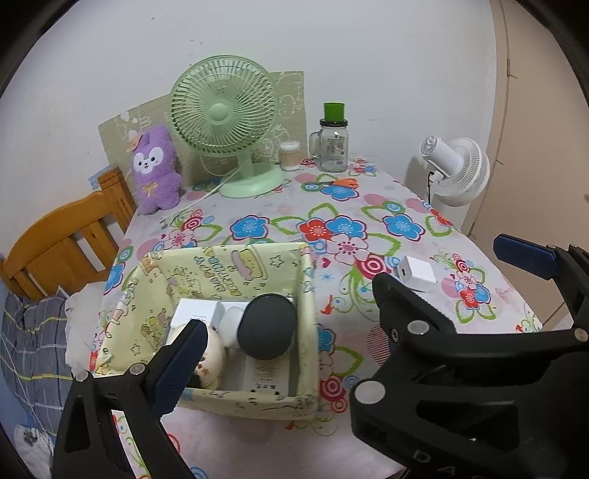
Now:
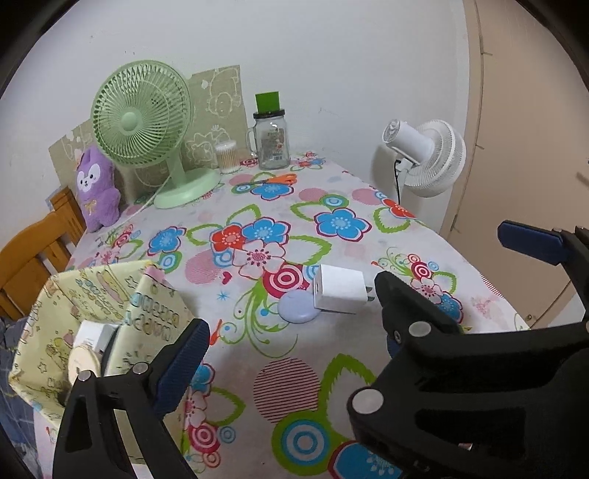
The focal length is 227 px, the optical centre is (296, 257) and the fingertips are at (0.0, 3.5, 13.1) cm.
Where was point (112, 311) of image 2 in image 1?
[229, 288]
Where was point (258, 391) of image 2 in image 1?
[371, 345]
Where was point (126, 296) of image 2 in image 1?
[262, 273]
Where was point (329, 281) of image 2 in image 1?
[414, 267]
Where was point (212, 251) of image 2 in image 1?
[305, 240]
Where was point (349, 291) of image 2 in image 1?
[425, 275]
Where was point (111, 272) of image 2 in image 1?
[254, 251]
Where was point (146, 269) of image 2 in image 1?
[304, 249]
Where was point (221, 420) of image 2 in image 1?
[345, 371]
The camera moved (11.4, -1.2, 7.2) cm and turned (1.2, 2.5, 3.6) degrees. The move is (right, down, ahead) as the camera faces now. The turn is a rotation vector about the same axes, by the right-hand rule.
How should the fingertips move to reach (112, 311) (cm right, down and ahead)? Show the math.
In image 1: (229, 288)
Lens distortion: too large to triangulate
Depth by eye ≈ 18.1 cm
Right of the camera ≈ -20.1 cm
Down from the camera ≈ 5.8 cm
Offset = (right, down, depth) - fingertips = (-20.1, 5.8, 18.1) - (0.0, 3.5, 13.1) = (-20.1, 2.3, 5.0) cm
Between the fingers? no
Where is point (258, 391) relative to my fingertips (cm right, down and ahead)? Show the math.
In image 1: (371, 345)
Lens distortion: too large to triangulate
Depth by eye ≈ 16.7 cm
Right of the camera ≈ -3.3 cm
Down from the camera ≈ 11.3 cm
Offset = (right, down, depth) - fingertips = (-3.3, 11.3, 16.7) - (0.0, 3.5, 13.1) = (-3.3, 7.8, 3.6) cm
Between the fingers? no
